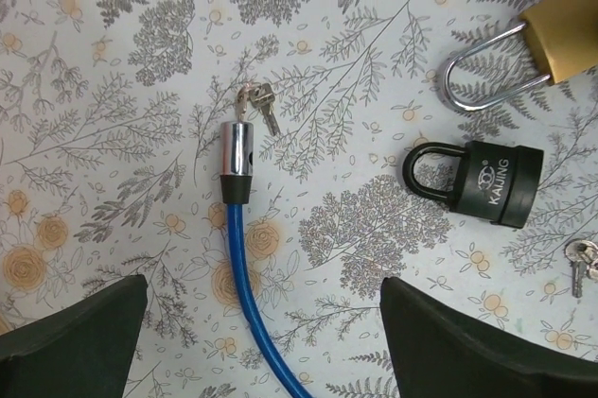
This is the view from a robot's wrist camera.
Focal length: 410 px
**Along the viewing direction, how far away is the key at (x=262, y=96) (centimetres)?**
31.5 cm.

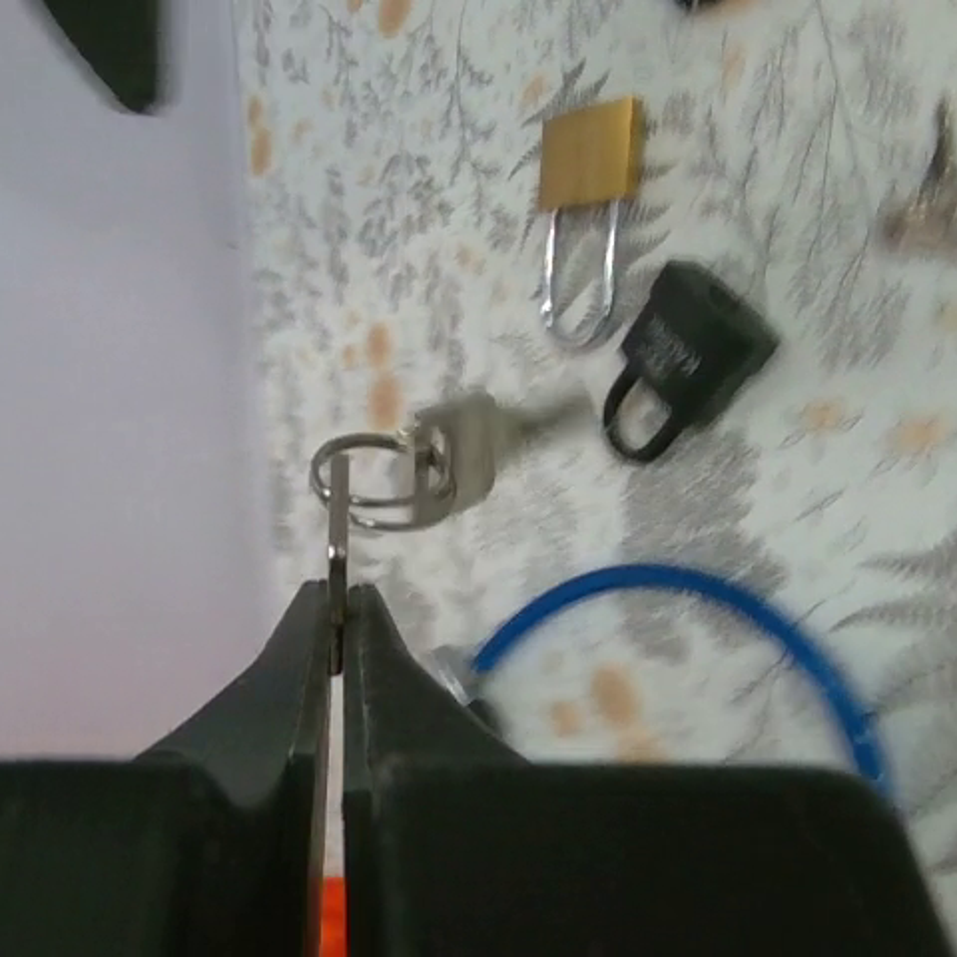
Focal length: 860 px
**Along the viewing direction, how far away is the gold padlock at (x=595, y=138) (centimetres)?**
40.4 cm.

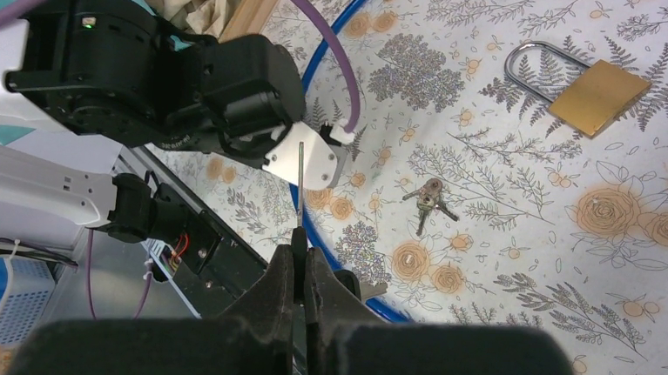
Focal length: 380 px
**Along the viewing direction, how far away is the brass padlock at (x=606, y=89) (centimetres)?**
31.4 cm.

